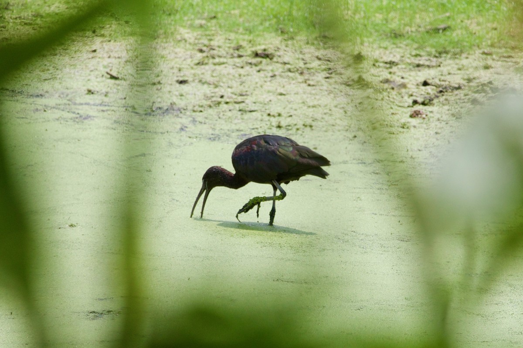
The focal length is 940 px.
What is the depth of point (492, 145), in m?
1.11
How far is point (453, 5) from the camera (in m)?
1.11
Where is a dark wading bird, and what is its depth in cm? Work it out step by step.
Position in the image: (264, 169)
Opposite edges: (201, 187), (322, 156)
Apparent span = sqrt((322 - 201)^2 + (187 - 156)^2) = 125 px
Physical span ≈ 36.0 cm
Distance = focal length * physical span / apparent span = 940 * 36.0 / 125 = 270.7 cm
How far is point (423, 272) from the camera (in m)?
1.12
